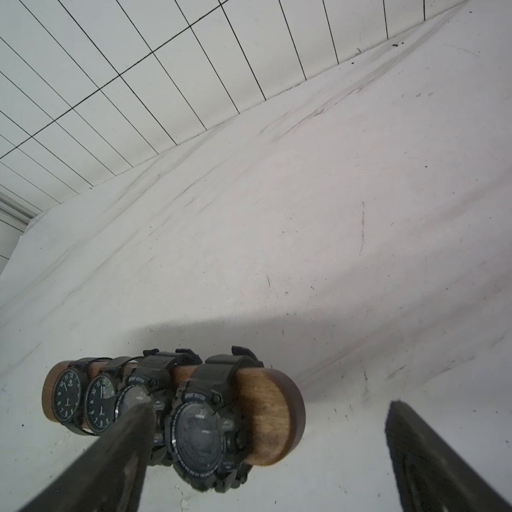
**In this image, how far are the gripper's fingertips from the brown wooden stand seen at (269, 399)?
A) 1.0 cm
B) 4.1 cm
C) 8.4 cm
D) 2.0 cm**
C

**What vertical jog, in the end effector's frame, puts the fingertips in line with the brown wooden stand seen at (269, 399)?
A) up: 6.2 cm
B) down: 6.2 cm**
B

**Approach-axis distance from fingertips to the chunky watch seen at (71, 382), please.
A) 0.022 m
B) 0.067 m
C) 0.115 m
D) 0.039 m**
C

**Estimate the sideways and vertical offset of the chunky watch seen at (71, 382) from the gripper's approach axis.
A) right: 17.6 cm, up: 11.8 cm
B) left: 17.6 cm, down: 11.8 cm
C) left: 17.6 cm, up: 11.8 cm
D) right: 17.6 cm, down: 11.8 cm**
B

